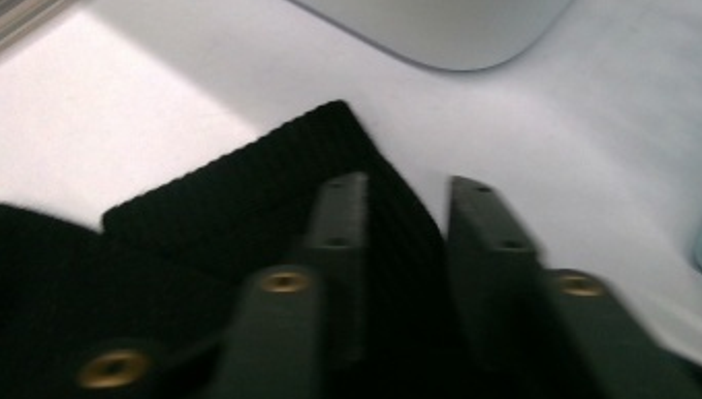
Query: From the camera, how far is point 387,255? Answer in a sentence.
Result: The camera is 9.0 cm from point 387,255.
Query: Tell me how far it is between point 302,395 and point 554,106. Tell me briefly.
Result: Around 11.1 cm.
Query: depth from camera for point 521,160
Answer in a sentence.
Result: I'd estimate 12.0 cm.
